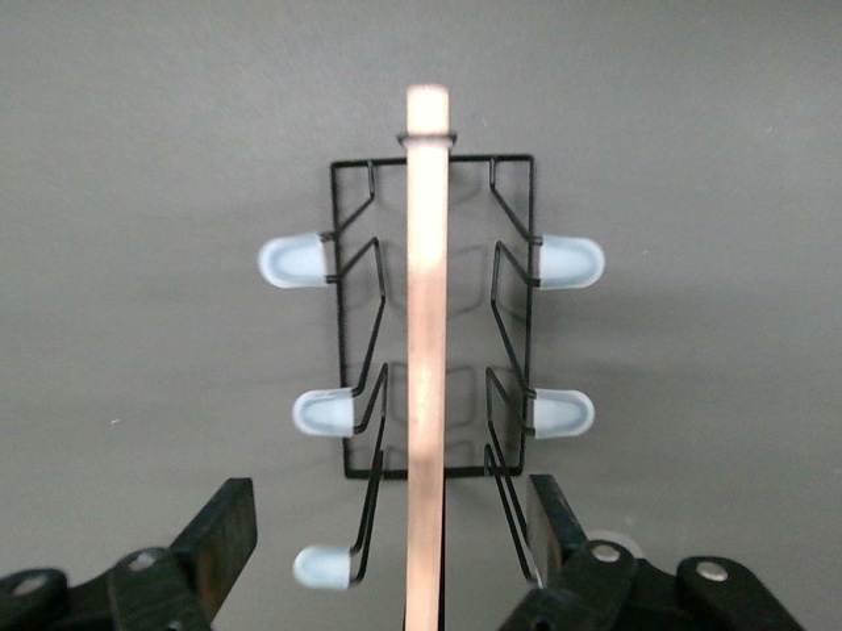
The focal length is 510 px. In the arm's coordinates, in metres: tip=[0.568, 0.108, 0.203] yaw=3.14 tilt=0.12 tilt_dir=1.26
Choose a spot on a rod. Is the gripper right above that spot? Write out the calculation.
Rod: at (426, 355)
Spot straight below the gripper: (399, 473)
Offset right in the image: about 0.011 m
Offset up in the image: about 0.046 m
Image right, in the arm's axes = (cos(yaw), sin(yaw)) = (cos(3.14), sin(3.14)) = (-1.000, 0.002)
Image up, in the arm's axes = (-sin(yaw), cos(yaw)) = (-0.002, -1.000)
Move = offset right * image right + offset up * image up = 0.011 * (-1.000, 0.002) + 0.046 * (-0.002, -1.000) = (-0.011, -0.046) m
Target = tip + move = (0.568, 0.108) + (-0.011, -0.046) = (0.557, 0.062) m
Distance to move = sqrt((-0.011)^2 + (-0.046)^2) = 0.047 m
Lined up (within 0.02 m)? 0.047 >= 0.02, so no
